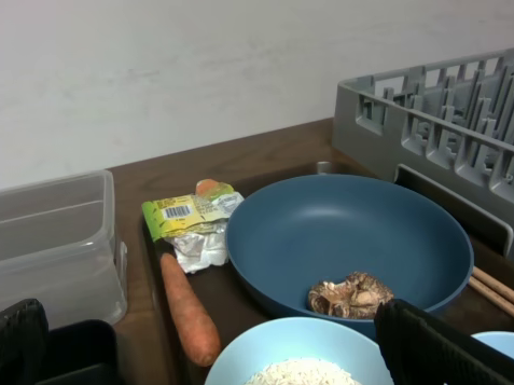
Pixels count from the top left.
Does moving the brown tray @ (x=473, y=316) to the image centre require decreasing its x-coordinate?
A: yes
B: no
=> A
Sweeping left in the camera image, does the gripper travel away from or toward the light blue cup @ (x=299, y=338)?
A: away from
B: toward
=> A
Mirror this picture across its vertical midline: is the brown tray @ (x=473, y=316) now left or right of centre?
A: right
B: left
=> B
When the gripper slides sideways to push the light blue cup, which side of the gripper leads, left or right, from the camera's view?
A: left
B: right
=> B
